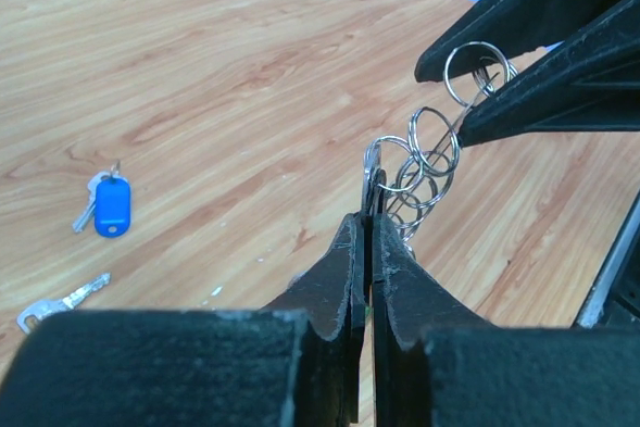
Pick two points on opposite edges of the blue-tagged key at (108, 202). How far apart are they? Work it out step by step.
Actual size ≈ 2.3 cm
Opposite edges: (96, 202), (130, 202)
Size in the image = 130 − 96 = 34 px
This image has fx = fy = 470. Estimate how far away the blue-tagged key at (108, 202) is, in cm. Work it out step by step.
Distance from the camera = focal length × actual size / size in the image = 470 × 2.3 / 34 = 31.8 cm
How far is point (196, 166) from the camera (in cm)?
38.0
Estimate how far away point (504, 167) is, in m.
0.490
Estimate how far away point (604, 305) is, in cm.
41.2
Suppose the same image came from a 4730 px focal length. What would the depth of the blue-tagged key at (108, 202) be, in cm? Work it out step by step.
Distance from the camera = focal length × actual size / size in the image = 4730 × 2.3 / 34 = 320.0 cm
